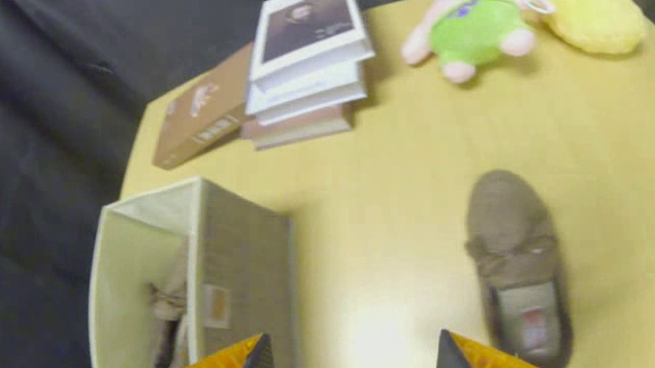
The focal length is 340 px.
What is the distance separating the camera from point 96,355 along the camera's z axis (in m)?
0.28

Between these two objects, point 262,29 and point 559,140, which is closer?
point 559,140

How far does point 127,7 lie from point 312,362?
1019mm

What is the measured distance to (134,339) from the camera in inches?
13.57

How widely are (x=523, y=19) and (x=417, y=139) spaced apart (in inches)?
9.64

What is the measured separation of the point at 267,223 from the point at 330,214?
0.08m

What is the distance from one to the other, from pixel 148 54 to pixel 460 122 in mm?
900

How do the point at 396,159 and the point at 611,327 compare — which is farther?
the point at 396,159

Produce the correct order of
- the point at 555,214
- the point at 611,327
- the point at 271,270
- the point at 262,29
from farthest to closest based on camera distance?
the point at 262,29, the point at 271,270, the point at 555,214, the point at 611,327

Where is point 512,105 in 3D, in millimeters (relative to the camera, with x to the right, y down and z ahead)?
(243, -126, 395)

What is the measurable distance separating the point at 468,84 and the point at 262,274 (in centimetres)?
40.2

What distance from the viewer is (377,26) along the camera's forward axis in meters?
0.60

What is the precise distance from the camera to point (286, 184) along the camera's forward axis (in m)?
0.49

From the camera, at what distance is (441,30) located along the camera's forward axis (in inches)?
15.43

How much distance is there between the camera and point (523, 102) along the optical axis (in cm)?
39.0

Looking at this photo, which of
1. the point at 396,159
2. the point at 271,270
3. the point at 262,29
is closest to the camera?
the point at 271,270

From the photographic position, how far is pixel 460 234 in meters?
0.34

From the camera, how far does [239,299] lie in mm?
305

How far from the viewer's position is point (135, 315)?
0.37 meters

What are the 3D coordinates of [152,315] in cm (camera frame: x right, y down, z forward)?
(-24.7, 20.0, 38.8)

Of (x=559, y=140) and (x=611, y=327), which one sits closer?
(x=611, y=327)

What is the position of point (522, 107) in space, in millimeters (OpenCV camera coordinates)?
(254, -123, 386)

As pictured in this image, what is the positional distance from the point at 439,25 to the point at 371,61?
0.17 metres
